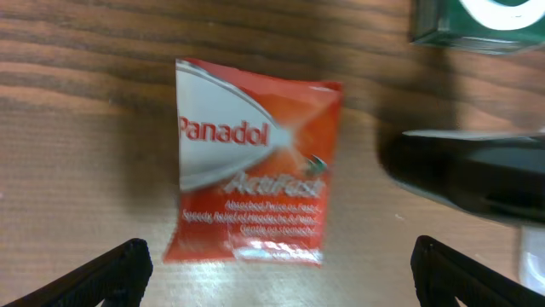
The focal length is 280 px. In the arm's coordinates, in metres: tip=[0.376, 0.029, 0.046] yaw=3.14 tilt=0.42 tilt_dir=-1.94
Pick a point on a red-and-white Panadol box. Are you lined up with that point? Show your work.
Red-and-white Panadol box: at (258, 122)
Where the gripper would land: (265, 233)
Gap right in the picture: about -0.003 m
Gap up in the picture: about 0.045 m
Picture right, in the arm's axes = (cos(yaw), sin(yaw)) = (cos(3.14), sin(3.14)) = (-1.000, 0.002)
Picture up, in the arm's axes = (-sin(yaw), cos(yaw)) = (-0.002, -1.000)
Move = gap right * picture right + gap up * picture up = -0.003 * (-1.000, 0.002) + 0.045 * (-0.002, -1.000) = (0.003, -0.045) m
Target = tip + move = (0.376, 0.029) + (0.003, -0.045) = (0.379, -0.016) m
Distance to move = sqrt(0.003^2 + (-0.045)^2) = 0.045 m
Lined up (within 0.02 m)? 0.045 >= 0.02, so no
